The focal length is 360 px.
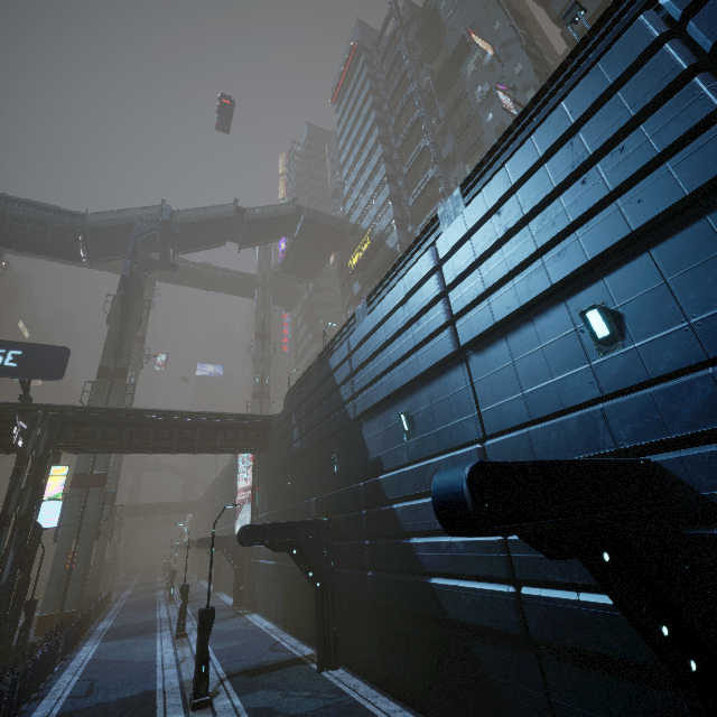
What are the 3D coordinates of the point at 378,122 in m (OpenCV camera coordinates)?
(2.19, -26.37, 40.09)

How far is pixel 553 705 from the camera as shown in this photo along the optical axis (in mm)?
6258

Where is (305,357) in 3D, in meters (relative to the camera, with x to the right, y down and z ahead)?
(-8.67, -0.09, 58.41)

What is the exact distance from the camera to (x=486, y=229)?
8.78 m

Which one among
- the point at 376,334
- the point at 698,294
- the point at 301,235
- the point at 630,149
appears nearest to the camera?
the point at 698,294

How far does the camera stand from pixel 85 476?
90.3 ft

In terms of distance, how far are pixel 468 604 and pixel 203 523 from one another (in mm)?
61662

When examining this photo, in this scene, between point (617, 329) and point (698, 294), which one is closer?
point (698, 294)

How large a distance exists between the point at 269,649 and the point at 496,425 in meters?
15.4

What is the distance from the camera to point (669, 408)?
201 inches

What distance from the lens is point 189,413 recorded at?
2322 centimetres

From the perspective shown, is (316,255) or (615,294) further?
(316,255)

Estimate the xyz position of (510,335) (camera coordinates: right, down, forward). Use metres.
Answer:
(3.40, -0.51, 8.03)

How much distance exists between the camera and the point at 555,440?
21.6ft

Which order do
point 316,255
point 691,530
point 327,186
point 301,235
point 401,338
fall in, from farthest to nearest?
point 327,186 → point 316,255 → point 301,235 → point 401,338 → point 691,530

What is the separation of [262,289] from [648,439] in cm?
5458

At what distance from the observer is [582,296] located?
667 centimetres

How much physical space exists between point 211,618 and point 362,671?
524 centimetres

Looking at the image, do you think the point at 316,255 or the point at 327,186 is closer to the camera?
the point at 316,255

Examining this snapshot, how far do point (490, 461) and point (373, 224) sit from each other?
37009mm

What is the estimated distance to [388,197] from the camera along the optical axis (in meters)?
34.9

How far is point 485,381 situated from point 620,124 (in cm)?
536

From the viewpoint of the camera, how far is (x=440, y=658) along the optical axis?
876 cm
